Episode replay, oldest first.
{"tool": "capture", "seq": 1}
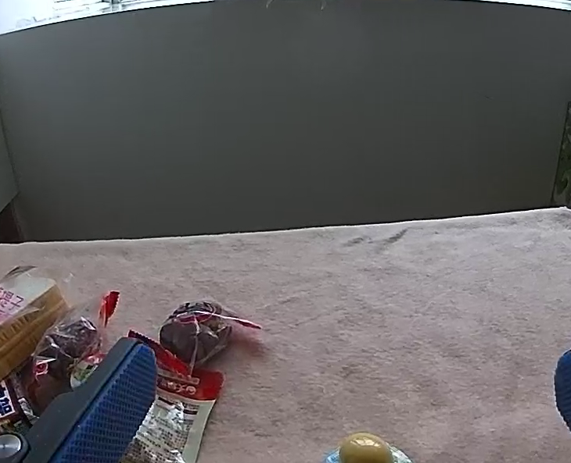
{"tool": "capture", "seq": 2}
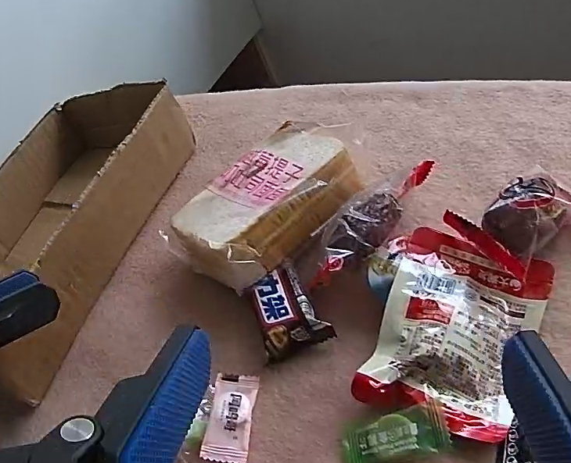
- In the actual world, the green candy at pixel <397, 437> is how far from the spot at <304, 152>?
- 6.4in.
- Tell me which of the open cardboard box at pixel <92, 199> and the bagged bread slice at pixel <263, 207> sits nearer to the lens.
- The bagged bread slice.
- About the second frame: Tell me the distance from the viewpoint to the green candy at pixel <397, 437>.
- 7.4in.
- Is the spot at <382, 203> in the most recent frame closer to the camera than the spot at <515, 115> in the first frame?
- Yes.
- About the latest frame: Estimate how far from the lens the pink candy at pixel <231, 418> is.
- 8.8in.
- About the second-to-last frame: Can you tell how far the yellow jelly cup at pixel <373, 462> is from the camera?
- 8.3in.
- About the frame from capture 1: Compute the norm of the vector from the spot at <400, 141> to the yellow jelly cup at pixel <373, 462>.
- 28.3in.
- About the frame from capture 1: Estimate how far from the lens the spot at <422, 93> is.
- 31.8in.
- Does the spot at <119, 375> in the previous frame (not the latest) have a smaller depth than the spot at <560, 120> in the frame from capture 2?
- Yes.
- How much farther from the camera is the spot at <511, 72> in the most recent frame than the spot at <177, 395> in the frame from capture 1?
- 18.3in.
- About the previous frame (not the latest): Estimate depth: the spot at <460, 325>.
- 12.3in.
